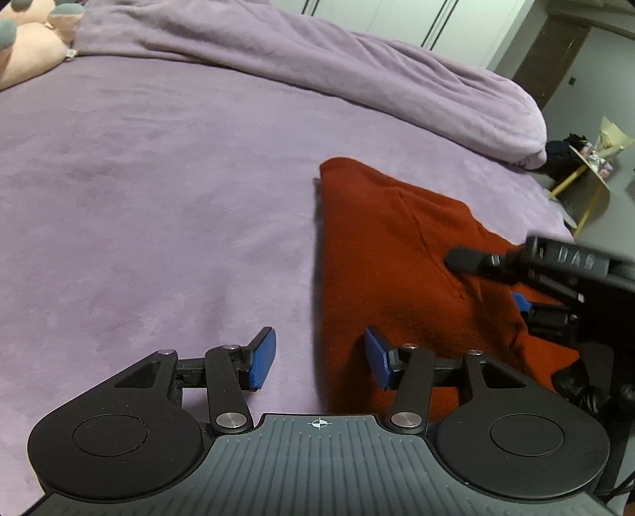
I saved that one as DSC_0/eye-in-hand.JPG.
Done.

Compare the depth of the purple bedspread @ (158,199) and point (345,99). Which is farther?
point (345,99)
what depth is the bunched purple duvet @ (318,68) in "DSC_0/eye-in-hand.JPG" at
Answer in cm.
49.6
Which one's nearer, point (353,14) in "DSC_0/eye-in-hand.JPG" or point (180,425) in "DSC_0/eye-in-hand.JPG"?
point (180,425) in "DSC_0/eye-in-hand.JPG"
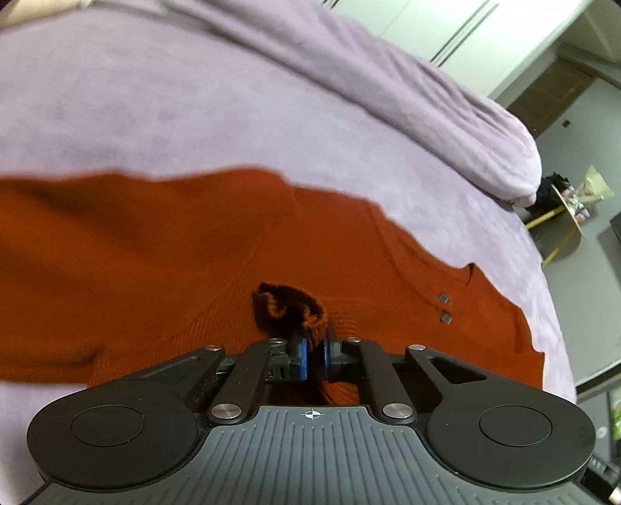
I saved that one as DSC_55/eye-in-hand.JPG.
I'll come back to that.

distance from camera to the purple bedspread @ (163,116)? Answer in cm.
23.0
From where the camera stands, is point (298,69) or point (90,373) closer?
point (90,373)
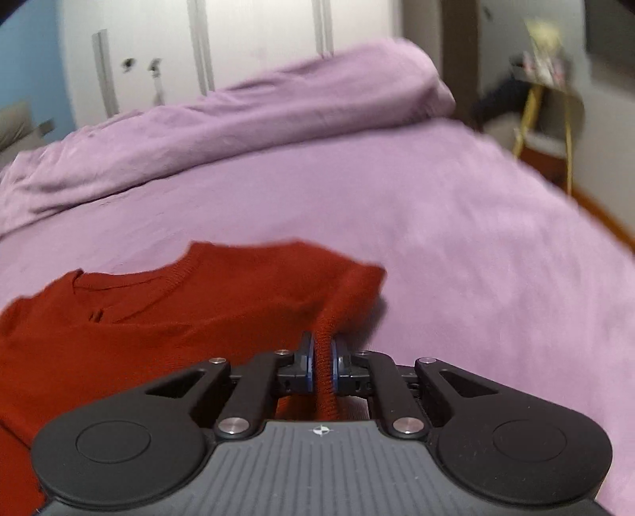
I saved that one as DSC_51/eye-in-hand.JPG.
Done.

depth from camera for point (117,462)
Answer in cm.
3.7
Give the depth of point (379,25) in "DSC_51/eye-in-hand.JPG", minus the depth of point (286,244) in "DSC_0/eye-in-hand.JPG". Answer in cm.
116.3
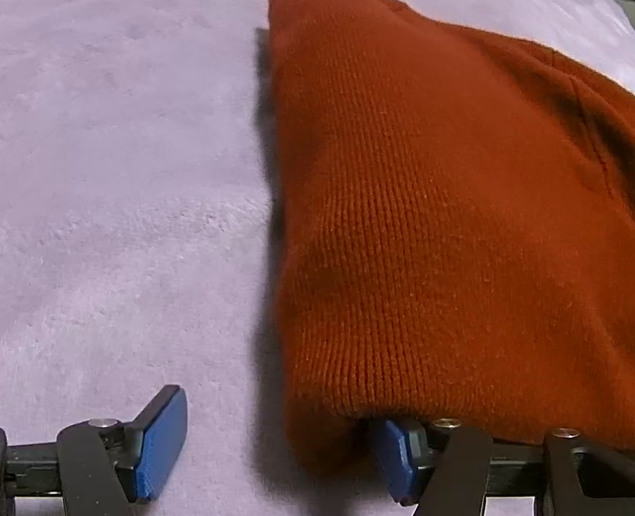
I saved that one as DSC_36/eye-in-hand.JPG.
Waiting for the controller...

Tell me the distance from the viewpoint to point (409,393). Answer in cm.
12.1
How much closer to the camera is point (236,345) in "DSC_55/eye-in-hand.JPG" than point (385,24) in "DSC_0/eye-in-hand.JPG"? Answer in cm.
127.5
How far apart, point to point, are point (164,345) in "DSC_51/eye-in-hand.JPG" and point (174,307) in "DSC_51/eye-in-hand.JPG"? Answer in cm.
5.9
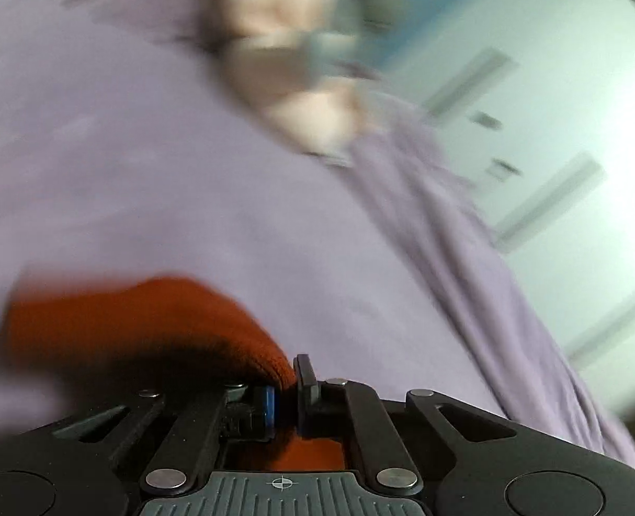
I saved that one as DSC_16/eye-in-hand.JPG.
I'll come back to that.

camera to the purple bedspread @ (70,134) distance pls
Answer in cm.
23.2
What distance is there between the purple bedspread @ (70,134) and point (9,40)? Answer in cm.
14.0
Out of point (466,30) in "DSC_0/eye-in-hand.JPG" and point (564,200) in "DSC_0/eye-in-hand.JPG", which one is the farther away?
point (564,200) in "DSC_0/eye-in-hand.JPG"
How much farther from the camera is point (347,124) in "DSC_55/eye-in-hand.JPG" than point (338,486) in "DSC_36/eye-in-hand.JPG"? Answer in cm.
26.4
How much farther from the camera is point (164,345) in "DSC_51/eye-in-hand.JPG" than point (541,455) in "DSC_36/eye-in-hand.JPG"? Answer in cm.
6.8
